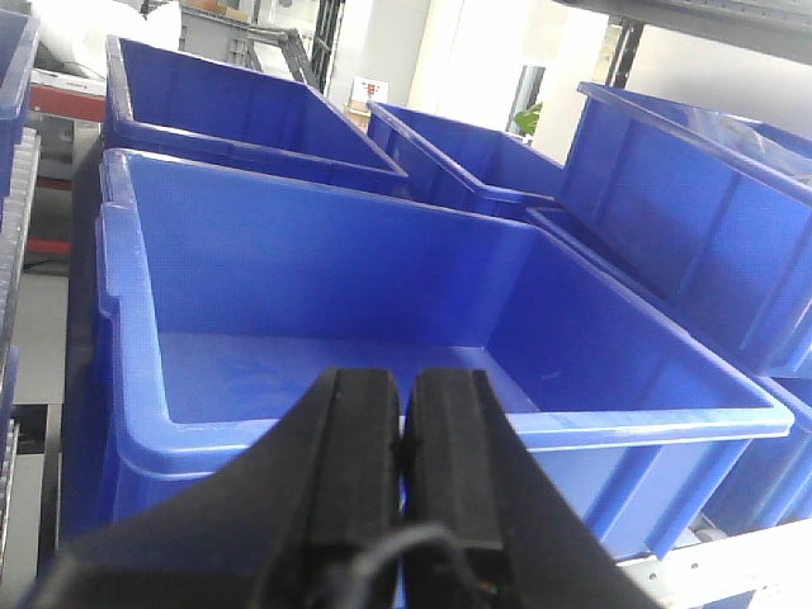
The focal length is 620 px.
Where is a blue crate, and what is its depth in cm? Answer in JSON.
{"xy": [179, 104], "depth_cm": 104.7}
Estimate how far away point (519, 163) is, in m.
1.182
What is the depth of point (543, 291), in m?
0.706
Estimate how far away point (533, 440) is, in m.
0.356
